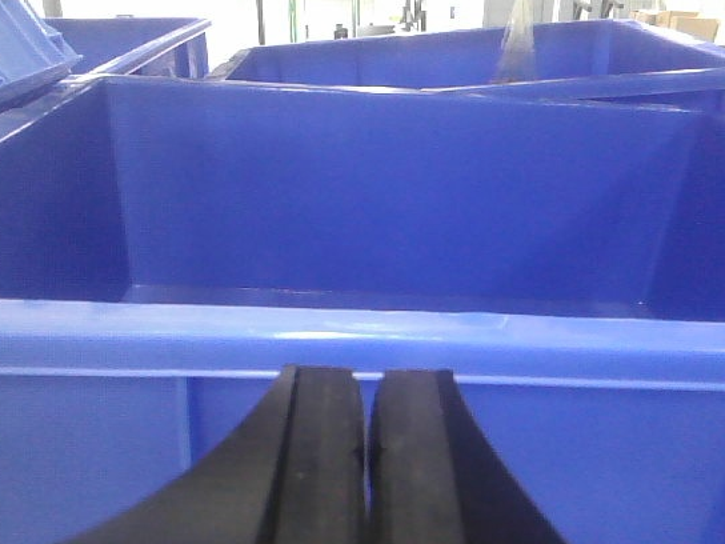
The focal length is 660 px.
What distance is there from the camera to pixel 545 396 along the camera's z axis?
195 millimetres

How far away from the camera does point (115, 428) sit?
0.195m

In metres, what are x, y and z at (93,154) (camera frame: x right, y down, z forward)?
(-0.183, -0.081, 0.444)

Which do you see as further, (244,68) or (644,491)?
(244,68)

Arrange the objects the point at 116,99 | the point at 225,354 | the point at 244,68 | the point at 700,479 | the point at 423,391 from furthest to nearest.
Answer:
1. the point at 244,68
2. the point at 116,99
3. the point at 700,479
4. the point at 225,354
5. the point at 423,391

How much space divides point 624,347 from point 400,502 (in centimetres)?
12.6

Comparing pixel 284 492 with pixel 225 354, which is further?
pixel 225 354

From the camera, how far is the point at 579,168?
0.507m

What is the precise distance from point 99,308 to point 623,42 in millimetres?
734

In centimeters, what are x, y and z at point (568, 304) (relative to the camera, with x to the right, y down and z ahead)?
(17.0, 2.7, 54.7)

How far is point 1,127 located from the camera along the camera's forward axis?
13.47 inches

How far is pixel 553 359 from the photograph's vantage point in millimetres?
184

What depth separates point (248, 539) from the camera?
67 millimetres

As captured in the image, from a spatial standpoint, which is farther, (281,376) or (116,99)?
(116,99)

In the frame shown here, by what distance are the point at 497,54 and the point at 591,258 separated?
40.6cm

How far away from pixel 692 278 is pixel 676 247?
0.036 metres

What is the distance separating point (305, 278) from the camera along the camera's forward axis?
0.532 m

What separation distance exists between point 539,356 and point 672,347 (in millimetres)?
40

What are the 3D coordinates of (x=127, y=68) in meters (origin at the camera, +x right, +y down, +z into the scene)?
(-0.242, -0.210, 0.671)

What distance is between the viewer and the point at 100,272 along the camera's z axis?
1.506 ft

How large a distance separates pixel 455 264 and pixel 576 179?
114mm

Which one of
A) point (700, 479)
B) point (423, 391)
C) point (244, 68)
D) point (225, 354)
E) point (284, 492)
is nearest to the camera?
point (284, 492)

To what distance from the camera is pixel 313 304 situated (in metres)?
0.525
